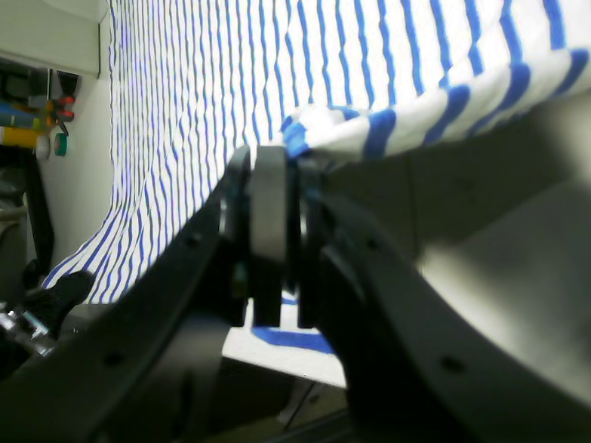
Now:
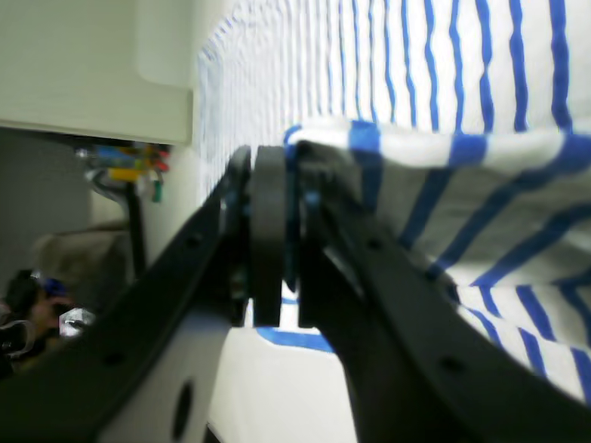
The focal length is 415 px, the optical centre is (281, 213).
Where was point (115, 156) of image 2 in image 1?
[9, 113]
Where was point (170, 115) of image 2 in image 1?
[76, 39]
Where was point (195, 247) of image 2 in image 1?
on the gripper
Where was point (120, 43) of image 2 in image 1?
out of view
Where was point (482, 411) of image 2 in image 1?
on the gripper
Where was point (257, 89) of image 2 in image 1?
out of view
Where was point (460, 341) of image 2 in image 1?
on the gripper
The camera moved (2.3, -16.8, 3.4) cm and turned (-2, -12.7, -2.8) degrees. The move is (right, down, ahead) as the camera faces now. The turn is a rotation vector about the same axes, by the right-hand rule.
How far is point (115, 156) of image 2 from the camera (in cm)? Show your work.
Match in image 1: (9, 113)
Lens distortion: small
Without the rotation = (9, 113) rotated by (2, 12.7, 2.8) degrees = (129, 99)
Shift in y = 99 - 156 = -57 px
Pixels from centre = 99 - 213 = -114 px
Depth = (focal length * move down - pixels from centre * move ahead) / shift = (415 * (-16.8) - (-114) * 3.4) / (-57) = (-6972 - (-387.6)) / (-57) = -6584.4 / (-57) = 115.5 cm
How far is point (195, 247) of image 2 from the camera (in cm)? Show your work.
Match in image 1: it moves with the camera, so can't triangulate
Estimated depth ≈ 8.3 cm
